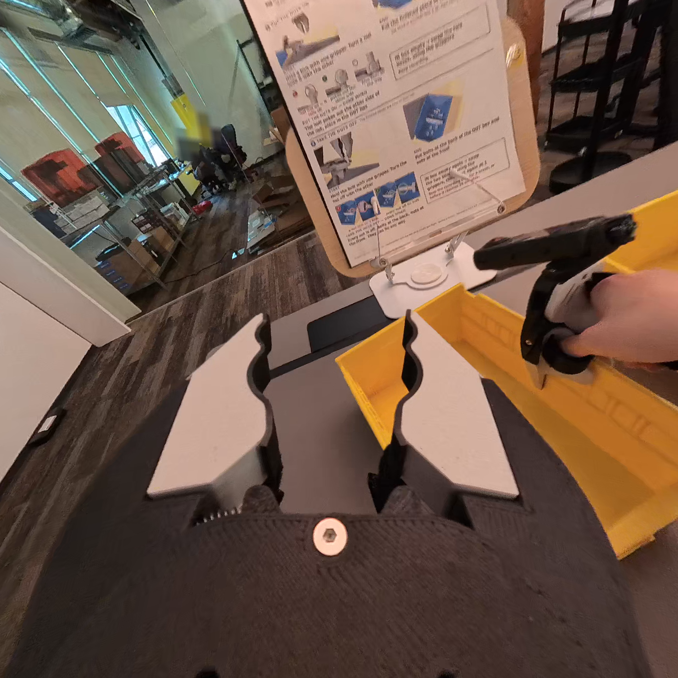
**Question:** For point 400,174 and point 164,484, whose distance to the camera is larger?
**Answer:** Point 400,174.

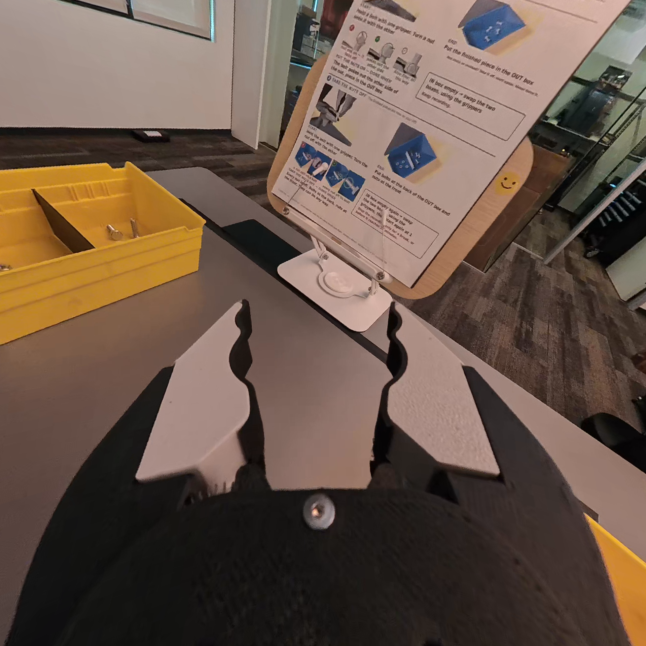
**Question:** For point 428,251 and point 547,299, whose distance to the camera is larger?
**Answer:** Point 547,299.

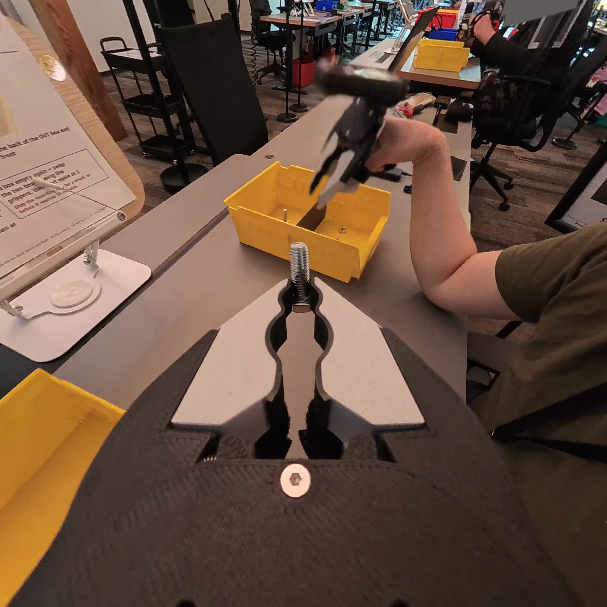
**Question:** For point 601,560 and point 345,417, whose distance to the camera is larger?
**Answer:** Point 601,560.

